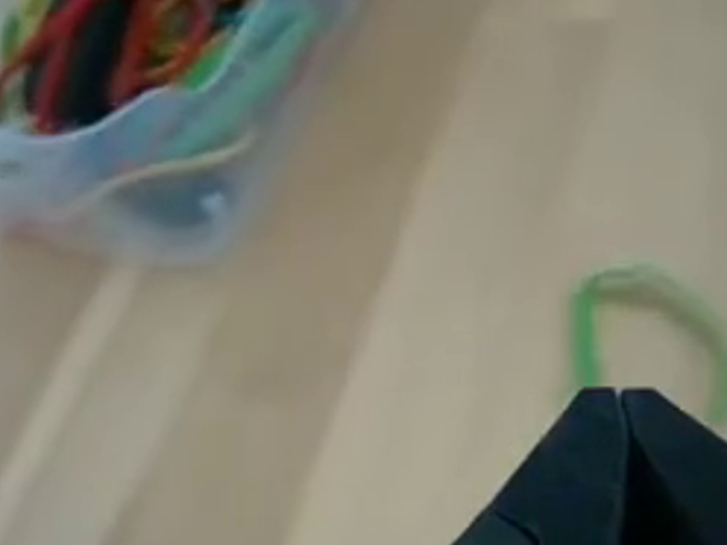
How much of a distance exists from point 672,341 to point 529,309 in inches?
1.72

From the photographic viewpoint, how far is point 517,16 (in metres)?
0.34

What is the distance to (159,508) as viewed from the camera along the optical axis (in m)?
0.28

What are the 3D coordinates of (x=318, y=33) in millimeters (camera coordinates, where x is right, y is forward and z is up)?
(-15, 341, 84)

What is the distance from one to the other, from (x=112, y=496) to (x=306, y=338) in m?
0.07

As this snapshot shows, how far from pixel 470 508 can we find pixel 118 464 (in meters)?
0.11

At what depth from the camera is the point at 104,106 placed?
1.054 feet

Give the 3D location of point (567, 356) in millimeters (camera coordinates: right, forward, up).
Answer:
(60, 272, -24)

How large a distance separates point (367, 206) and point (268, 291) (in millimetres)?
43

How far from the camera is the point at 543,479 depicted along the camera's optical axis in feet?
0.26

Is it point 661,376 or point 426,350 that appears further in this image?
point 426,350

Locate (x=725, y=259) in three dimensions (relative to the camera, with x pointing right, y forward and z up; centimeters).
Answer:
(10.9, 27.5, 0.4)

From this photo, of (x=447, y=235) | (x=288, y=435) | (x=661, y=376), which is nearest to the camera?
(x=661, y=376)

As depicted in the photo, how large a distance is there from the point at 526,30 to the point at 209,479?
18.8 centimetres

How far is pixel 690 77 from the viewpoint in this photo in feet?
1.02

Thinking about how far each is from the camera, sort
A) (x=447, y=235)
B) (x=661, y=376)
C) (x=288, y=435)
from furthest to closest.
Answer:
(x=447, y=235)
(x=288, y=435)
(x=661, y=376)

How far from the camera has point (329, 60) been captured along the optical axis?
353 mm

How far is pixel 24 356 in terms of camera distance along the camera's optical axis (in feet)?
1.04

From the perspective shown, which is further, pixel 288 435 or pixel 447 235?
pixel 447 235

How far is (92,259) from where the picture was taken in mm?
332

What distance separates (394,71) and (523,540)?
0.29m

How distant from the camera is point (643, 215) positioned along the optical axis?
0.29 m
